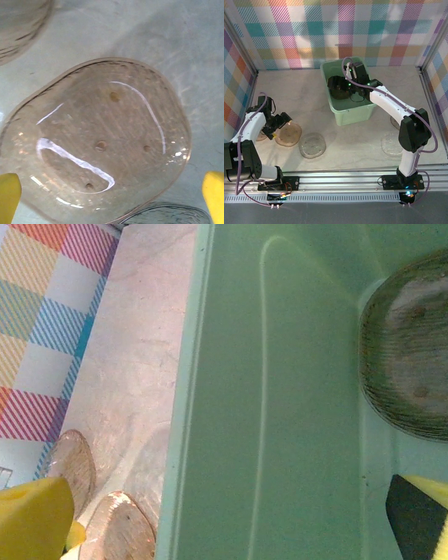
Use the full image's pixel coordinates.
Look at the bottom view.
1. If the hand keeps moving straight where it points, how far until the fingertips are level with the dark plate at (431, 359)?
6.4 inches.
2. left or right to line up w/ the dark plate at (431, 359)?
I'd say right.
